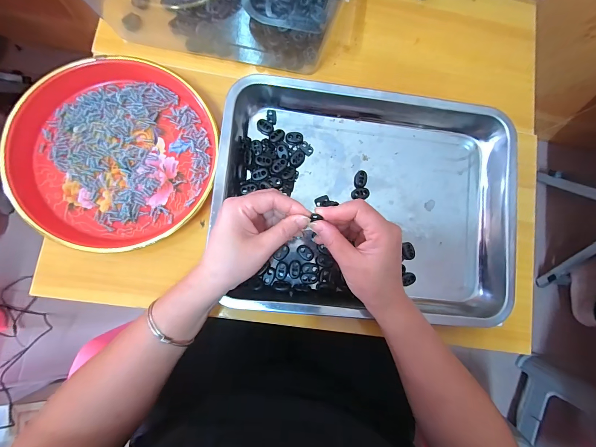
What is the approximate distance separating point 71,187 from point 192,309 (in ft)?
0.73

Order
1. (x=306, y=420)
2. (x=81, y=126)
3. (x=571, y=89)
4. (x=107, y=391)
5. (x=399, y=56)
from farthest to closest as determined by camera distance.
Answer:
(x=571, y=89) → (x=399, y=56) → (x=81, y=126) → (x=306, y=420) → (x=107, y=391)

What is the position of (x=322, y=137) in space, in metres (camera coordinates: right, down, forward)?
(0.033, -0.112, 0.383)

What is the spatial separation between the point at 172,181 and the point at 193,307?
16.7cm

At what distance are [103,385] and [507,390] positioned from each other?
117.6 cm

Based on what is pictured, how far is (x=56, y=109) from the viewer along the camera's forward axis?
1.193 feet

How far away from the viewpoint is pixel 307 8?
1.243 feet

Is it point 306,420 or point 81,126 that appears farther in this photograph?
point 81,126

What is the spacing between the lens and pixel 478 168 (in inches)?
15.21

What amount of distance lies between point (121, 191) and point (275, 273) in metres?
0.20

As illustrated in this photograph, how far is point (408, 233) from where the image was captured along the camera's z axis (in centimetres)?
37.5

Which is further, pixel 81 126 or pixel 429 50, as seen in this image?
pixel 429 50

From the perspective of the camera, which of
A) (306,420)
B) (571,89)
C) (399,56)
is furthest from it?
(571,89)

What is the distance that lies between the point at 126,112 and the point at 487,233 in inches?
18.66

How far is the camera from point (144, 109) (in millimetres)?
371

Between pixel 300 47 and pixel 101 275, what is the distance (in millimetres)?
369

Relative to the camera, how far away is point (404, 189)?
38.1cm

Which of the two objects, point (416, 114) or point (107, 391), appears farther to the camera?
point (416, 114)

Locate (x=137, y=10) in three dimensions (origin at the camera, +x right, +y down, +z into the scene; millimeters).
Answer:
(-209, -278, 398)

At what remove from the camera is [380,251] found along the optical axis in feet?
0.84

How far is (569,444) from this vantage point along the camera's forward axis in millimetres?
1015

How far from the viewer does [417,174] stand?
38.5 centimetres

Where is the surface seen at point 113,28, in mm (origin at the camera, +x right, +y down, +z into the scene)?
(-238, -252, 397)
